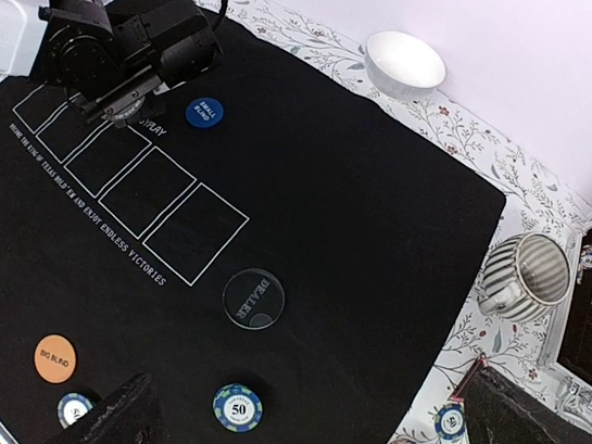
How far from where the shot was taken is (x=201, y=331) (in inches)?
13.19

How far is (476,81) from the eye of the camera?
478 mm

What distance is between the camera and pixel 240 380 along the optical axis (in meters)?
0.321

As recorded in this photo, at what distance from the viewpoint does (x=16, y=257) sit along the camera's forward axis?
0.330 m

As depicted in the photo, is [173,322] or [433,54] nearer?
[173,322]

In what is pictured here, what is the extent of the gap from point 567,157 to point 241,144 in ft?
1.598

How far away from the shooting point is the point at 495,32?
1.319 feet

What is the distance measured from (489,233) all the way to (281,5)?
1.647ft

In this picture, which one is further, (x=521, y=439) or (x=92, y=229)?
(x=92, y=229)

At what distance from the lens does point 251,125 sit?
1.461 feet

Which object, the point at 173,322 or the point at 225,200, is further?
the point at 225,200

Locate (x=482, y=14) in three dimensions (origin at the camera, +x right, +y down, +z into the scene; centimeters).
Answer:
(24.8, -27.5, 39.5)

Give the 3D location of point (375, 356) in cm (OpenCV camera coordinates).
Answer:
(7.8, 13.4, 34.6)

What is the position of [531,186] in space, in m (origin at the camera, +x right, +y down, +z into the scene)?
(0.353, -0.051, 0.477)

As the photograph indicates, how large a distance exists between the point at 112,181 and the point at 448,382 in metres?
0.428

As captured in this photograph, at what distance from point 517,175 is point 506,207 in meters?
0.071

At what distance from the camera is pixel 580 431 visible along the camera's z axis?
53mm

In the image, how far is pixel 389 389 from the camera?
0.334 meters

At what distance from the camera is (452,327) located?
369 mm

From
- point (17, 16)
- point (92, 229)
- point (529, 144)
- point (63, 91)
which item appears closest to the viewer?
point (17, 16)

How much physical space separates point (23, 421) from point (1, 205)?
24.8 cm

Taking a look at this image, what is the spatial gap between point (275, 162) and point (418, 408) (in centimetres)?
31.3

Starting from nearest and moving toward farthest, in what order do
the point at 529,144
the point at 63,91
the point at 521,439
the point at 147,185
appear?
the point at 521,439 < the point at 147,185 < the point at 63,91 < the point at 529,144
